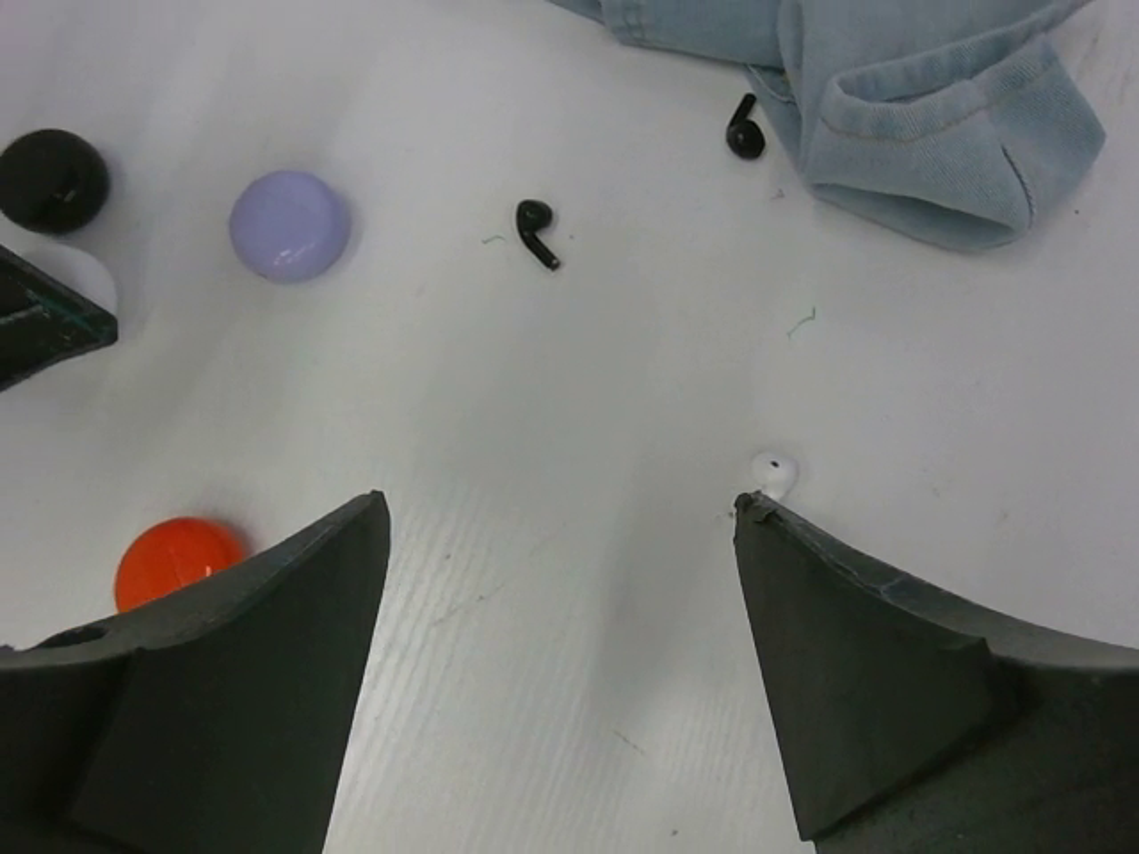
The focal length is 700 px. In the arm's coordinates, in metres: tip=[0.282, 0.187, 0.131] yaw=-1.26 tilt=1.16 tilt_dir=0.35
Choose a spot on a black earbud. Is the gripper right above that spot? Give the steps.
Black earbud: pixel (536, 214)
Where the gripper would land: (587, 557)
Offset right in the image ~ -0.021 m
Offset up in the image ~ 0.142 m
Image right, in the arm's axes = (cos(yaw), sin(yaw)) = (cos(-1.26), sin(-1.26)) = (0.306, -0.952)
Image up, in the arm's axes = (-sin(yaw), cos(yaw)) = (0.952, 0.306)
Move = offset right * image right + offset up * image up = -0.021 * (0.306, -0.952) + 0.142 * (0.952, 0.306) = (0.129, 0.063) m
Goal = tip + move = (0.282, 0.187) + (0.129, 0.063) = (0.411, 0.250) m
Length of the move = sqrt(0.129**2 + 0.063**2) = 0.144 m
Lined up (within 0.02 m)? 0.144 >= 0.02, so no
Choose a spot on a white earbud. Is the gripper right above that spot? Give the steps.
White earbud: pixel (773, 470)
Where the gripper would land: (587, 557)
Offset right in the image ~ 0.071 m
Offset up in the image ~ 0.032 m
Image right, in the arm's axes = (cos(yaw), sin(yaw)) = (cos(-1.26), sin(-1.26)) = (0.306, -0.952)
Image up, in the arm's axes = (-sin(yaw), cos(yaw)) = (0.952, 0.306)
Move = offset right * image right + offset up * image up = 0.071 * (0.306, -0.952) + 0.032 * (0.952, 0.306) = (0.052, -0.058) m
Goal = tip + move = (0.282, 0.187) + (0.052, -0.058) = (0.334, 0.129) m
Length of the move = sqrt(0.052**2 + (-0.058)**2) = 0.078 m
Lined up (within 0.02 m)? 0.078 >= 0.02, so no
